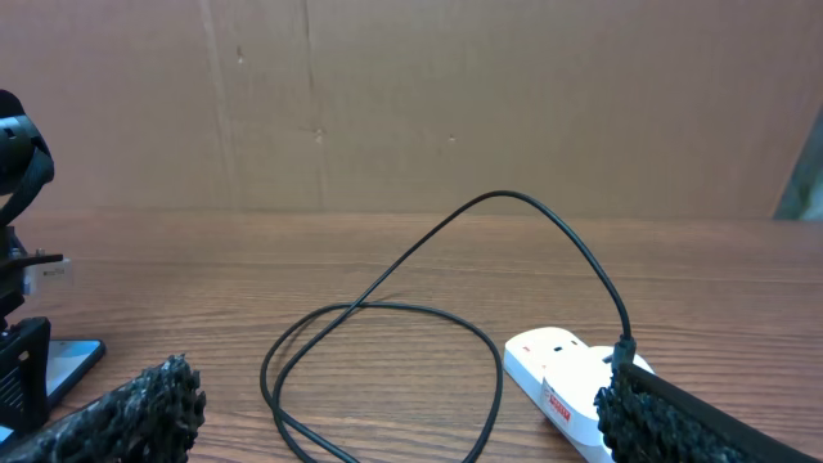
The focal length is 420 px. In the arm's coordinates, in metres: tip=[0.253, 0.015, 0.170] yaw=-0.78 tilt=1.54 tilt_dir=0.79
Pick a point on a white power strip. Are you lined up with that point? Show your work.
White power strip: at (558, 368)
Spot straight below the gripper: below the picture
Offset right in the picture ≈ 0.098 m
Offset up in the picture ≈ 0.137 m
Picture right, in the arm's axes = (cos(yaw), sin(yaw)) = (cos(-0.78), sin(-0.78)) = (0.711, -0.703)
Picture up, in the arm's axes = (-sin(yaw), cos(yaw)) = (0.703, 0.711)
Move = offset right × picture right + offset up × picture up = 0.098 × (0.711, -0.703) + 0.137 × (0.703, 0.711) = (0.166, 0.029) m
Target = tip + move = (0.253, 0.015) + (0.166, 0.029) = (0.419, 0.044) m
Length of the move = √(0.166² + 0.029²) = 0.169 m
Lined up (within 0.02 m)? 0.169 ≥ 0.02, so no
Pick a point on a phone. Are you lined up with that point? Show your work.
Phone: at (75, 354)
Spot straight below the gripper: below the picture
Offset right in the picture ≈ -0.285 m
Offset up in the picture ≈ 0.195 m
Picture right, in the arm's axes = (cos(yaw), sin(yaw)) = (cos(-0.78), sin(-0.78)) = (0.711, -0.703)
Picture up, in the arm's axes = (-sin(yaw), cos(yaw)) = (0.703, 0.711)
Move = offset right × picture right + offset up × picture up = -0.285 × (0.711, -0.703) + 0.195 × (0.703, 0.711) = (-0.066, 0.339) m
Target = tip + move = (0.253, 0.015) + (-0.066, 0.339) = (0.187, 0.354) m
Length of the move = √((-0.066)² + 0.339²) = 0.345 m
Lined up (within 0.02 m)? 0.345 ≥ 0.02, so no
